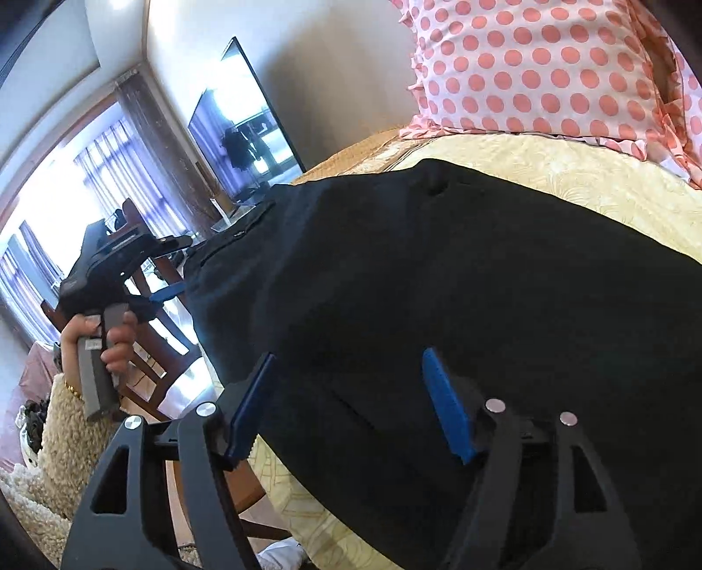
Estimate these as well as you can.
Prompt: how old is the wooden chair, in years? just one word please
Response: unknown

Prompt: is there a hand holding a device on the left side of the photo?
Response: yes, a hand on the left is gripping a dark handheld device.

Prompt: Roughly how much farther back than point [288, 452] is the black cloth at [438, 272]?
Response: Around 2 inches deeper.

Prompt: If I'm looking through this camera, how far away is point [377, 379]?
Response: About 5 inches.

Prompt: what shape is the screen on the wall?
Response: it's a rectangle, seen at a tilt.

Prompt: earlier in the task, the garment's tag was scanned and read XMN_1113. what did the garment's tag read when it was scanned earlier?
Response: the tag read XMN_1113.

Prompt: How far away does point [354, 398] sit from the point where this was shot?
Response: I'd estimate 5 inches.

